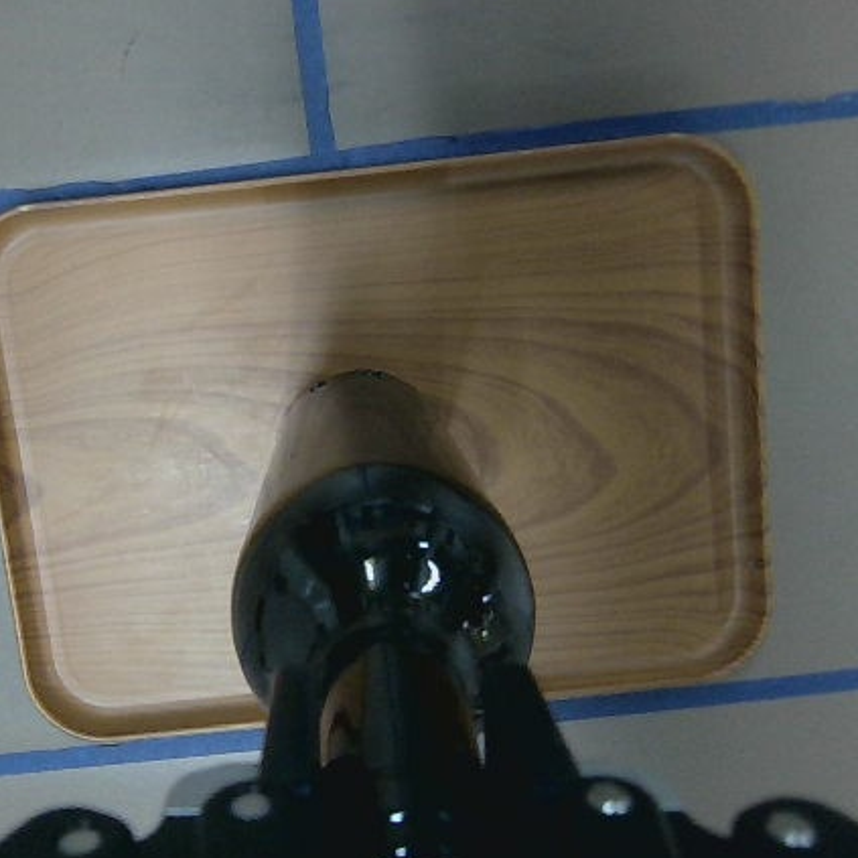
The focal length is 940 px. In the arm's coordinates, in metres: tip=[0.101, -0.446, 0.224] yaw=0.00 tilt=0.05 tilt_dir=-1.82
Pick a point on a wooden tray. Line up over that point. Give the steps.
Wooden tray: at (558, 293)
Going straight down, the gripper lands at: (400, 723)
Error right in the picture: about 0.078 m
Error up in the picture: about 0.061 m
Picture right, in the arm's axes = (cos(yaw), sin(yaw)) = (cos(0.00), sin(0.00)) = (1.000, 0.000)
Picture up, in the arm's axes = (-sin(yaw), cos(yaw)) = (0.000, 1.000)
Move = error right * picture right + error up * picture up = 0.078 * (1.000, 0.000) + 0.061 * (0.000, 1.000) = (0.078, 0.061) m
Goal = tip + move = (0.101, -0.446) + (0.078, 0.061) = (0.179, -0.385) m
Distance to move = sqrt(0.078^2 + 0.061^2) = 0.099 m
Lined up before the move (within 0.02 m)? 0.099 >= 0.02, so no
